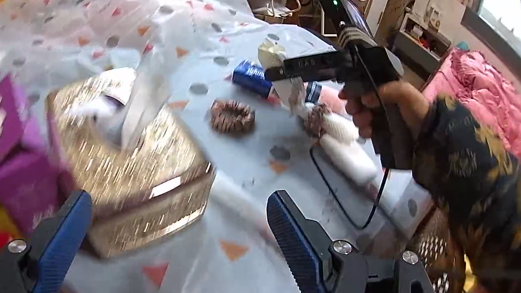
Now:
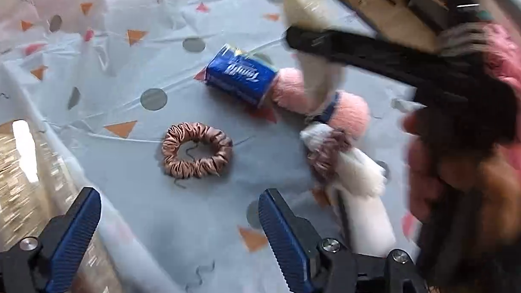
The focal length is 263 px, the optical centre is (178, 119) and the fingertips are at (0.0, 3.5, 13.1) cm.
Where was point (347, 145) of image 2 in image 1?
[328, 112]
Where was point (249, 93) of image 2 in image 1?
[262, 86]
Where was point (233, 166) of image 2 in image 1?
[256, 127]
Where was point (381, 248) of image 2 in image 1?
[363, 175]
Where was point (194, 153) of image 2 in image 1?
[231, 117]
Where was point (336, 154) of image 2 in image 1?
[321, 116]
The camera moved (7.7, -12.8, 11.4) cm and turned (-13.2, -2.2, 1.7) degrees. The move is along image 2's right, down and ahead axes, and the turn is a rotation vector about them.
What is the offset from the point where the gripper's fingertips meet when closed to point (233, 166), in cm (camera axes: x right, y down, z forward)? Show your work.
Same point in image 1: (256, 127)
Lens distortion: small
Without the rotation = (256, 127) rotated by (13.2, 2.2, -1.7) degrees = (268, 63)
Shift in y = 63 − 166 = -103 px
Pixels from centre = 63 − 119 = -56 px
Depth = (focal length × move down − pixels from centre × move ahead) ÷ shift = (263 × (-12.8) − (-56) × 11.4) ÷ (-103) = (-3366.4 − (-638.4)) ÷ (-103) = -2728 ÷ (-103) = 26.5 cm
Right of the camera ≈ 5.7 cm
Down from the camera ≈ 4.8 cm
Offset = (right, down, depth) − fingertips = (5.7, 4.8, 26.5) − (0.0, 3.5, 13.1) = (5.7, 1.3, 13.4) cm
Between the fingers? no
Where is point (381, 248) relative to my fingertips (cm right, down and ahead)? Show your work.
Same point in image 1: (363, 175)
Lens distortion: too large to triangulate
Depth ≈ 17.6 cm
Right of the camera ≈ 19.9 cm
Down from the camera ≈ 12.6 cm
Offset = (right, down, depth) − fingertips = (19.9, 12.6, 17.6) − (0.0, 3.5, 13.1) = (19.9, 9.1, 4.5) cm
Between the fingers? no
